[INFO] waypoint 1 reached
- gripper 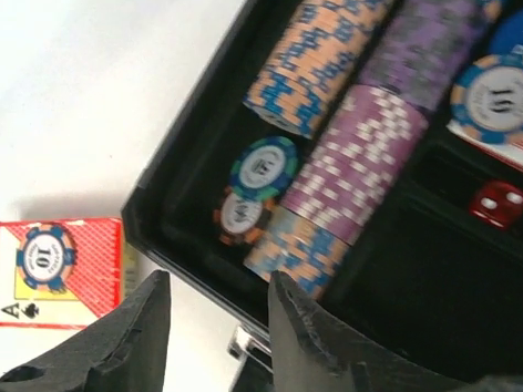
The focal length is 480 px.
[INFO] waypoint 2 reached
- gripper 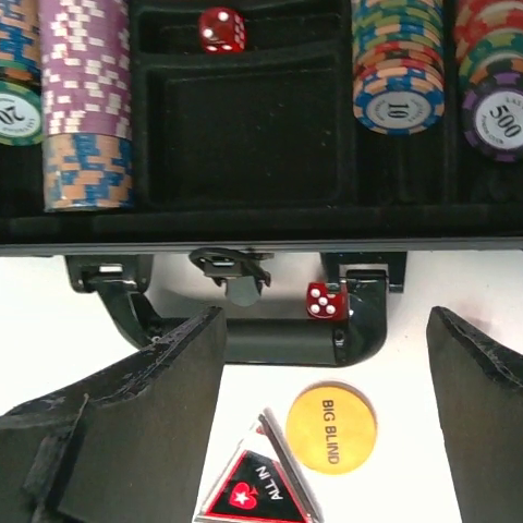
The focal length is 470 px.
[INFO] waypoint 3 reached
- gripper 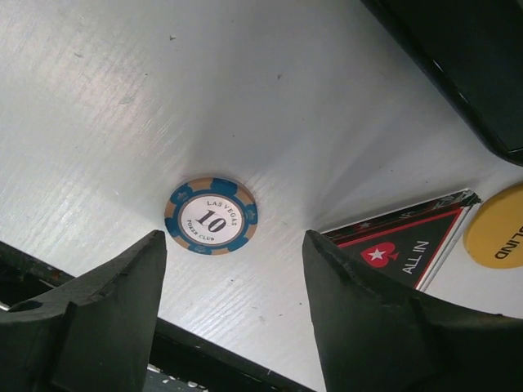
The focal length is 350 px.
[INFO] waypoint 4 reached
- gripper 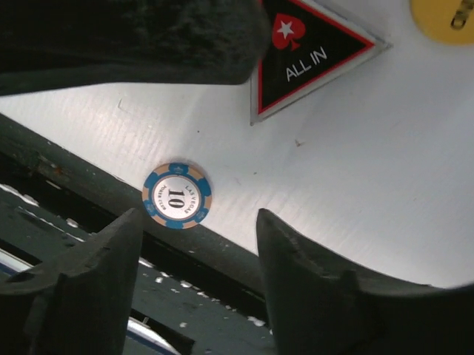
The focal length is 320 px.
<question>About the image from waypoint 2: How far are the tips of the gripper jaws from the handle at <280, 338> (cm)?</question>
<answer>About 8.7 centimetres</answer>
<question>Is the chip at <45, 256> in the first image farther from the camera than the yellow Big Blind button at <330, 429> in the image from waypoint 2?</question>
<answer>Yes</answer>
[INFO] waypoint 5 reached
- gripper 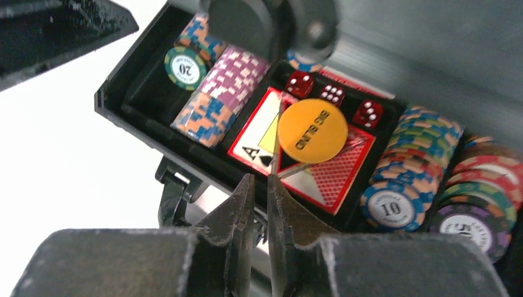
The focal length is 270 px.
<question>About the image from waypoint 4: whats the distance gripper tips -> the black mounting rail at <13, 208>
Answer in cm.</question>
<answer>About 12.8 centimetres</answer>
